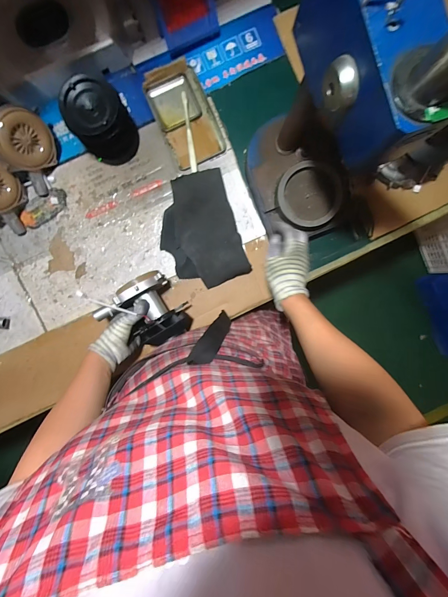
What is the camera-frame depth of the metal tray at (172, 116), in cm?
58.0
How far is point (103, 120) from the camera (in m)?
0.485
